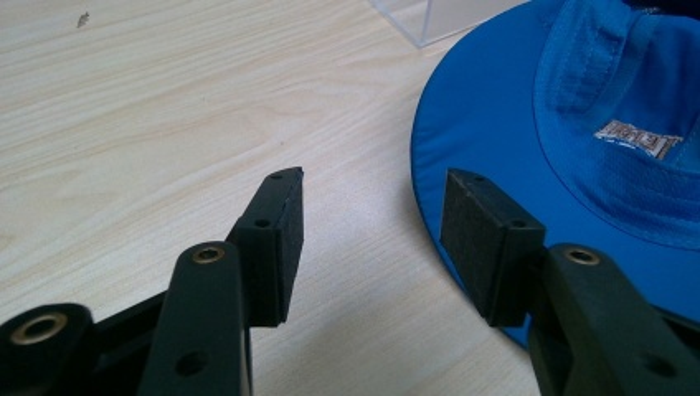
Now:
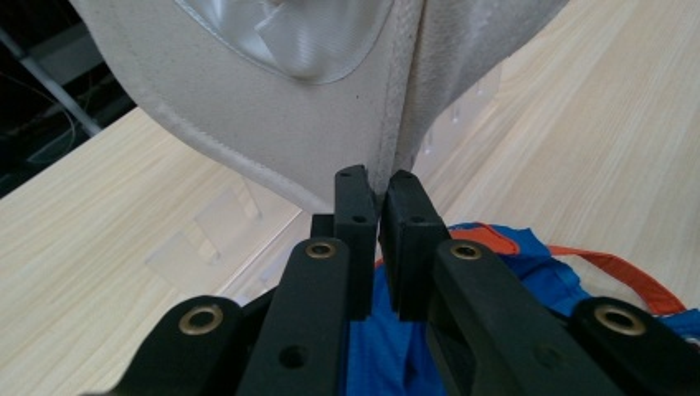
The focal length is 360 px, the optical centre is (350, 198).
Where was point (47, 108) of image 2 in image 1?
out of view
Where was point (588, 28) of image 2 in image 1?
out of view
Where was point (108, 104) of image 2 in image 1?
out of view
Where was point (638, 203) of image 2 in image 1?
out of view
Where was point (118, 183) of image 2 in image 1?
out of view
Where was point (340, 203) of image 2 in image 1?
on the gripper
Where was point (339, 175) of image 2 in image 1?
on the gripper
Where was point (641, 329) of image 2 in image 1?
on the gripper
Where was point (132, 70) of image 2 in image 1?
out of view
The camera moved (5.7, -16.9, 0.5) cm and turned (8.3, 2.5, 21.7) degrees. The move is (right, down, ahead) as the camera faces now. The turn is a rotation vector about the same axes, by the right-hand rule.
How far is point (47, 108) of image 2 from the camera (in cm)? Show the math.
Same point in image 1: out of view, so can't triangulate
Depth by eye ≈ 153.3 cm
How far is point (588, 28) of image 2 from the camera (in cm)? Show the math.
Same point in image 1: out of view, so can't triangulate
Depth by eye ≈ 36.8 cm
